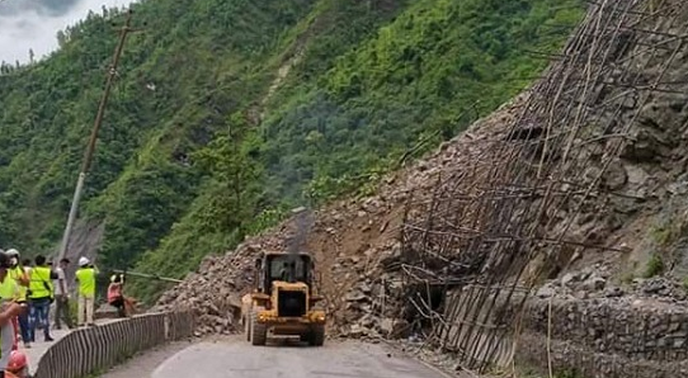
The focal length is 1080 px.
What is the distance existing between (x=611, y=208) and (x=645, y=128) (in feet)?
6.62

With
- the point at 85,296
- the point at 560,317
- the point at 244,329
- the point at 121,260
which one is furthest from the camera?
the point at 121,260

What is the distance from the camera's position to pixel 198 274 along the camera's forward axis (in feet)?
161

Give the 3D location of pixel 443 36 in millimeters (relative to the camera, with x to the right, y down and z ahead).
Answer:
(7241, -11150, 79539)

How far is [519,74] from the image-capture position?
67.4 metres

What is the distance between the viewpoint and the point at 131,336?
27380mm

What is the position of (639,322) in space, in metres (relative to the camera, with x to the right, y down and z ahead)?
(4.82, 2.20, 17.88)

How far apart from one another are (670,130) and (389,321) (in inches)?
528

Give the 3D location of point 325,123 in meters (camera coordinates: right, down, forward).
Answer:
(-1.32, -4.63, 76.66)

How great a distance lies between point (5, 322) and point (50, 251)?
237 feet

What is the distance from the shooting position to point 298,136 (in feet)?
261

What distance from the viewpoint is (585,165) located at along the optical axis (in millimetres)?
27773

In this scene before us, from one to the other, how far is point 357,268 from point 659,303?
23132 mm

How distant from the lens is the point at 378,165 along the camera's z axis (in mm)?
54626

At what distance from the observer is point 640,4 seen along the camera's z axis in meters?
28.5

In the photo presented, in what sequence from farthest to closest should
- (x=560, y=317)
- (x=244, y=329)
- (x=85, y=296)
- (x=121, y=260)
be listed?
(x=121, y=260), (x=244, y=329), (x=85, y=296), (x=560, y=317)

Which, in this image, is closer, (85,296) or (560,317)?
(560,317)

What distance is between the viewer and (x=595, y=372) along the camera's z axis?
1925cm

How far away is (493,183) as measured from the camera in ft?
101

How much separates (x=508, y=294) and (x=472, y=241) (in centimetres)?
492

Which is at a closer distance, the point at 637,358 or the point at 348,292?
the point at 637,358

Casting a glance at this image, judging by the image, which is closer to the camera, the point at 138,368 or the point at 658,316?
the point at 658,316

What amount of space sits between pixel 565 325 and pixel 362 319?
16.9 m
